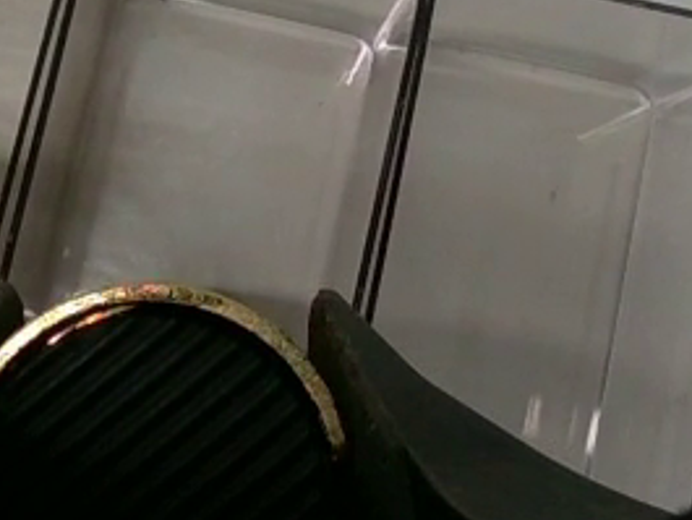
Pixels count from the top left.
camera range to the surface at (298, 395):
10.9 centimetres
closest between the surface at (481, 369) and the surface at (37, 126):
The surface at (37, 126)
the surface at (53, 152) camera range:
27.5 centimetres
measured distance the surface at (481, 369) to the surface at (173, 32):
12.6 centimetres
